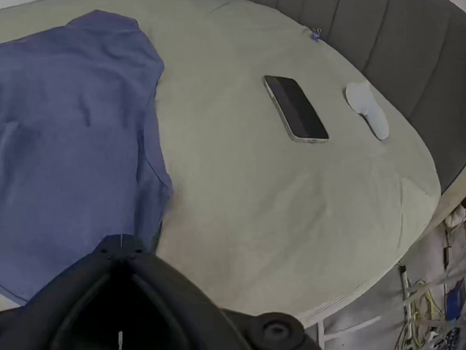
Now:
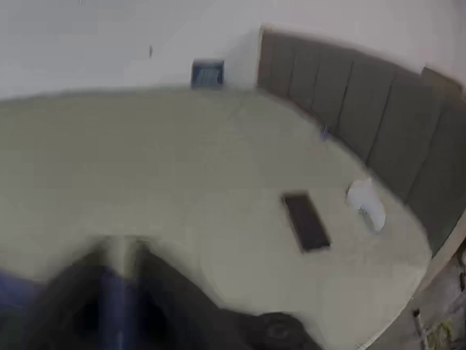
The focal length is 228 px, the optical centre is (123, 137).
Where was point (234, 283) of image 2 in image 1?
[204, 160]
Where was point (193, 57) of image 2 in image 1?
out of view
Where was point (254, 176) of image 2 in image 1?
[232, 58]
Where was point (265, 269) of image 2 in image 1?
[246, 148]
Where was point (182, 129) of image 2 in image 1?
[155, 19]
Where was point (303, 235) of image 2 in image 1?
[293, 120]
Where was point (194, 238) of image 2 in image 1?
[154, 106]
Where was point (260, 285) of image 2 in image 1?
[240, 166]
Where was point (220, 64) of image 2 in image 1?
out of view
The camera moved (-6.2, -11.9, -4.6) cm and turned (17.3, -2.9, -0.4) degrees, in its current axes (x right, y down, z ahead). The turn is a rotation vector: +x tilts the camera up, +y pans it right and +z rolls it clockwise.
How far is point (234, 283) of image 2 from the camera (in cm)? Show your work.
In image 1: (204, 160)
Lens distortion: too large to triangulate
Estimated depth ≈ 26.5 cm
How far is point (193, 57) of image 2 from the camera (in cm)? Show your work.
In image 1: out of view, so can't triangulate
Estimated depth ≈ 111.0 cm
